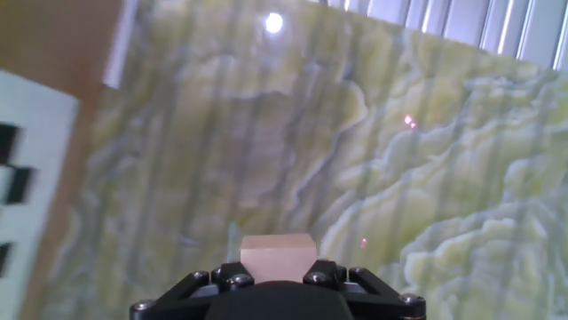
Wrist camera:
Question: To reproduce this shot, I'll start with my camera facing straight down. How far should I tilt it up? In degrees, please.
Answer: 2

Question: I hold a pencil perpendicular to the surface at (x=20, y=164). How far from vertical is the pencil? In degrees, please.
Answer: 87

